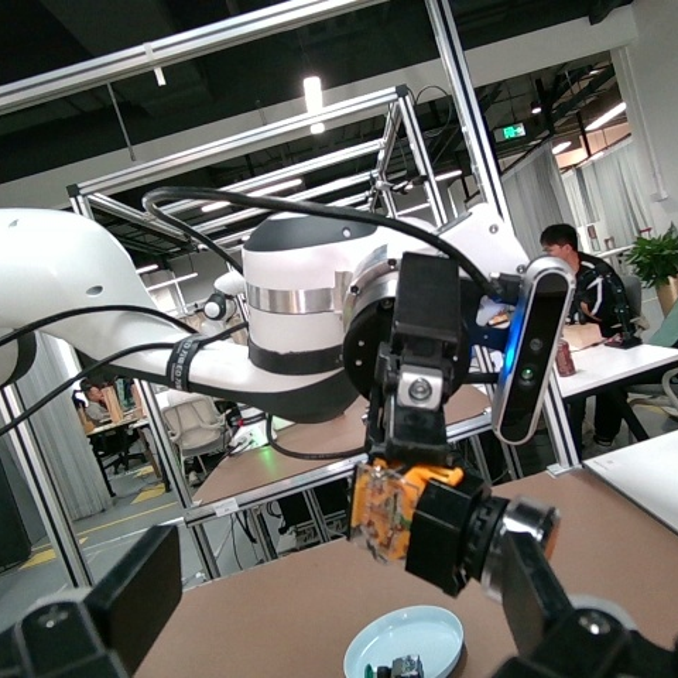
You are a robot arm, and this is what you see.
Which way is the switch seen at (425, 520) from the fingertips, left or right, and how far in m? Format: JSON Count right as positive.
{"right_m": 0.030}
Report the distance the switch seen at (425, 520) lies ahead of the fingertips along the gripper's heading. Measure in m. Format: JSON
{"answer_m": 0.065}
